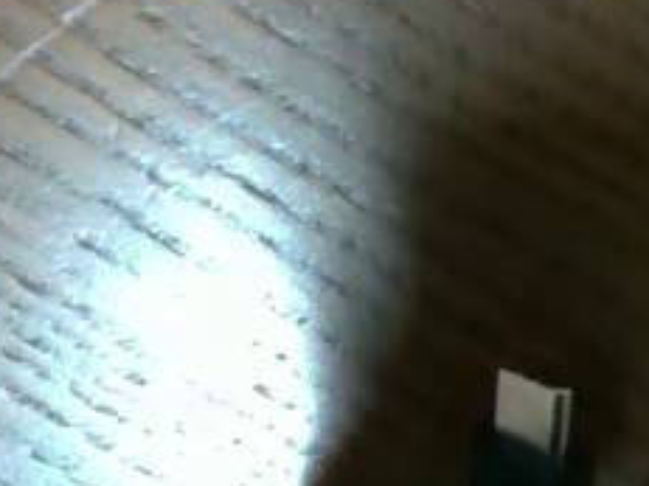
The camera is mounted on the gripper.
- Depth reading at point (155, 453)?
- 0.099 meters
- Give the depth of point (257, 450) relative to the camera.
- 0.096 meters
- Please tell me the depth of point (316, 66) as seen from the camera.
- 0.084 meters
- depth from camera for point (74, 88)
- 0.089 meters
- How far away does point (361, 473) sit from the point where this was shot?
- 0.095 meters
